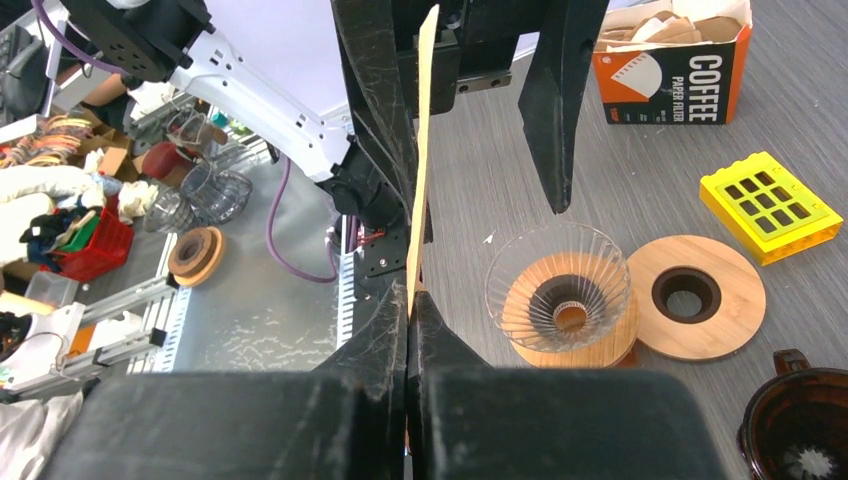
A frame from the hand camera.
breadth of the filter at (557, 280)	102mm
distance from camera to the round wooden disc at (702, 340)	381mm
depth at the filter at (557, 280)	343mm
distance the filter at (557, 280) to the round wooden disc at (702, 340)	157mm
